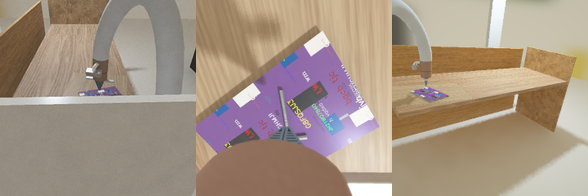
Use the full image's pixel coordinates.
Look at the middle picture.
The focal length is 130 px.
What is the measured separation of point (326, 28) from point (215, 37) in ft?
0.414

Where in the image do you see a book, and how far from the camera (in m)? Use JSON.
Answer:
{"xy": [308, 101], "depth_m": 0.154}

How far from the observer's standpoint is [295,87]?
15.0 centimetres

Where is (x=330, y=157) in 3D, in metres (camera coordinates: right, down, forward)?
(0.053, 0.085, 0.183)

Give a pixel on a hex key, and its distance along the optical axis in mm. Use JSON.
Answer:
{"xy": [285, 112], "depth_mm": 153}

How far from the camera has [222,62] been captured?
0.154m

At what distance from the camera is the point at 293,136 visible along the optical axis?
9.3 centimetres

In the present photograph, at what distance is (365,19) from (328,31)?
0.041m

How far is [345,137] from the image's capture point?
0.164 m

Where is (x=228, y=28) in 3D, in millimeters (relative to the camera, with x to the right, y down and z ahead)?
(-73, -78, 145)

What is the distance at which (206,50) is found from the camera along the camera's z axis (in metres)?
0.151

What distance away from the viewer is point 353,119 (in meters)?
0.158

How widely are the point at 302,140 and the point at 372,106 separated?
9.9cm

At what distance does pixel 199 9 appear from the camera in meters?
0.140

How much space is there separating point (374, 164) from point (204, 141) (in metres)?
0.246

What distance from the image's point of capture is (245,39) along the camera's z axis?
14.7 cm
